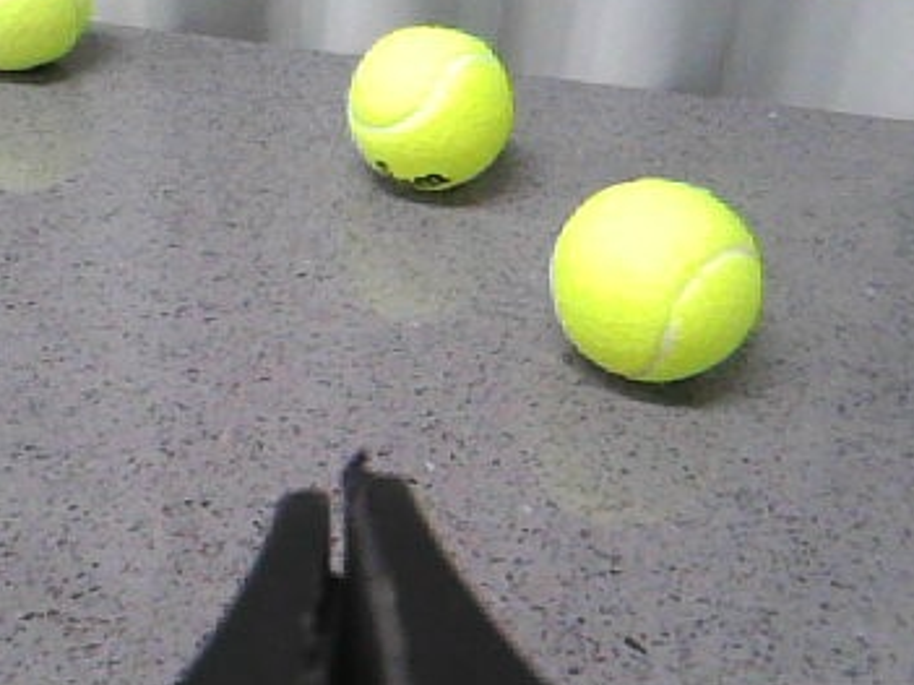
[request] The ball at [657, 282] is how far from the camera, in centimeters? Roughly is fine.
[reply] Estimated at 40 centimeters.
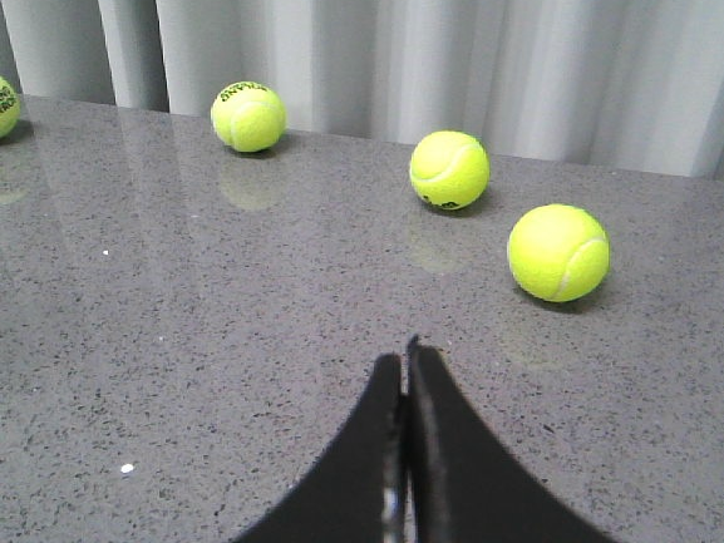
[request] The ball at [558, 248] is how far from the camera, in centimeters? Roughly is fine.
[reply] Estimated at 40 centimeters.
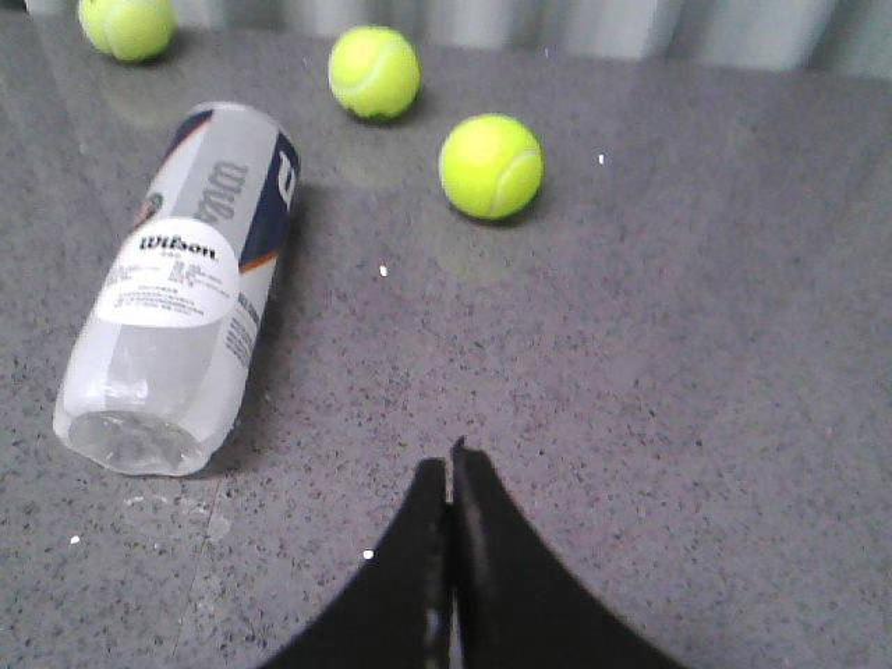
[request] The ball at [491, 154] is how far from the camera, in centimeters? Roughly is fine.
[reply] Estimated at 42 centimeters.
